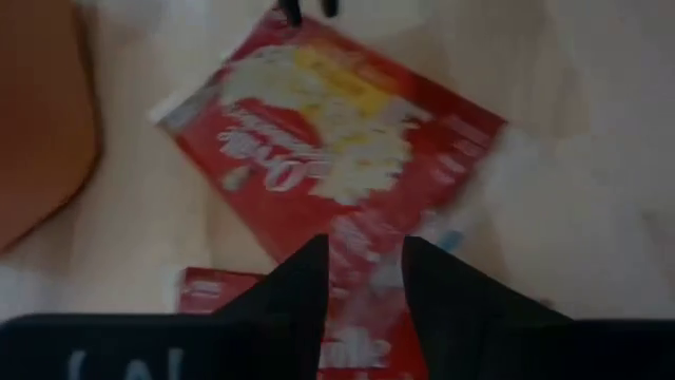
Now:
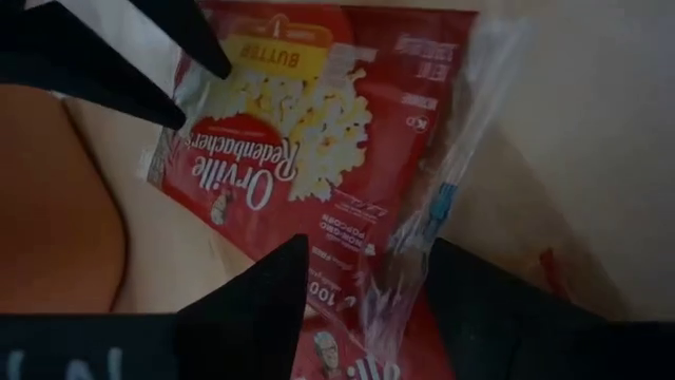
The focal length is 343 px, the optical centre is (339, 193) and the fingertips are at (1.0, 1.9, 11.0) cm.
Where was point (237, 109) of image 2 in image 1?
[289, 105]
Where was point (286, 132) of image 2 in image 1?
[329, 141]
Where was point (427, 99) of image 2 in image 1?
[458, 165]
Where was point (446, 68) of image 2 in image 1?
[479, 150]
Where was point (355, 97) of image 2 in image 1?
[403, 140]
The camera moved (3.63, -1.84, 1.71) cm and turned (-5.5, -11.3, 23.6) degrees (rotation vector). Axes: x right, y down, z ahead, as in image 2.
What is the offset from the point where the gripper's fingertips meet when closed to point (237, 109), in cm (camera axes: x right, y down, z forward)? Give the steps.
Same point in image 1: (289, 105)
Lens distortion: small
With the camera's turn undone = (289, 105) rotated by (5.5, 11.3, -23.6) degrees = (317, 86)
Shift in x = 317 − 237 = 80 px
Pixels from centre = 317 − 339 = -22 px
Depth = (focal length × move right − pixels from centre × move ahead) ÷ shift = (343 × 3.63 − (-22) × 1.71) ÷ 80 = (1245.09 − (-37.62)) ÷ 80 = 1282.71 ÷ 80 = 16.0 cm
Right of the camera = (x − centre x) × depth ÷ focal length = (237 − 339) × 16.0 ÷ 343 = -4.8 cm
Down from the camera = (y − centre y) × depth ÷ focal length = (109 − 193) × 16.0 ÷ 343 = -3.9 cm
From the fingertips = (right, down, depth) − fingertips = (-4.8, -3.9, 16.0) − (1.0, 1.9, 11.0) = (-5.8, -5.8, 5.0) cm
Between the fingers? no
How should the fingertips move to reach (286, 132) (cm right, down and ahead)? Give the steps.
Same point in image 1: (329, 141)
Lens distortion: small
With the camera's turn undone = (329, 141) rotated by (5.5, 11.3, -23.6) degrees = (368, 102)
Shift in x = 368 − 286 = 82 px
Pixels from centre = 368 − 339 = 29 px
Depth = (focal length × move right − pixels from centre × move ahead) ÷ shift = (343 × 3.63 − 29 × 1.71) ÷ 82 = (1245.09 − 49.59) ÷ 82 = 1195.5 ÷ 82 = 14.6 cm
Right of the camera = (x − centre x) × depth ÷ focal length = (286 − 339) × 14.6 ÷ 343 = -2.3 cm
Down from the camera = (y − centre y) × depth ÷ focal length = (132 − 193) × 14.6 ÷ 343 = -2.6 cm
From the fingertips = (right, down, depth) − fingertips = (-2.3, -2.6, 14.6) − (1.0, 1.9, 11.0) = (-3.3, -4.5, 3.6) cm
Between the fingers? no
